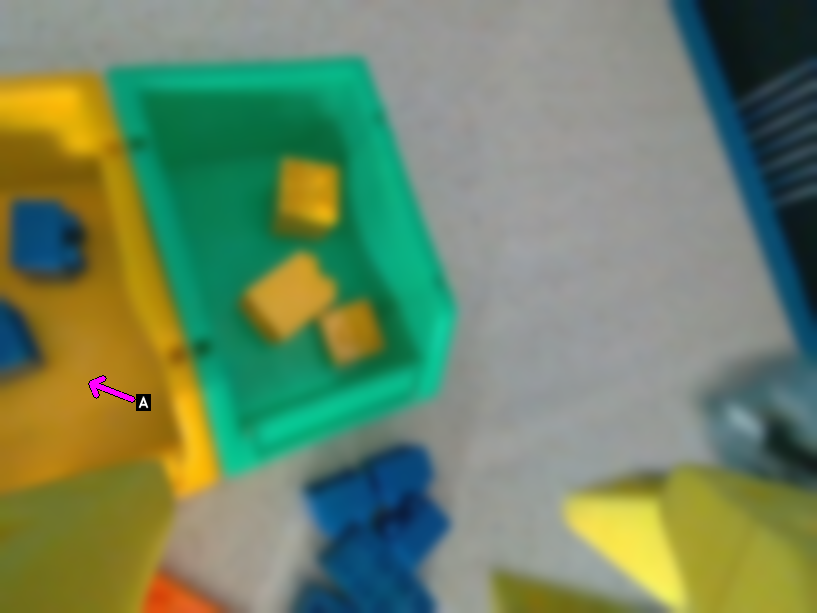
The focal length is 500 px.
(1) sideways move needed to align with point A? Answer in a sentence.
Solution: Laterally, point A lies away from the gripper tips by 15.9 centimetres left.
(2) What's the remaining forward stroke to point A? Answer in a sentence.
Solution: The forward offset of point A from the gripper's fingertips along the approach axis is 12.8 centimetres.
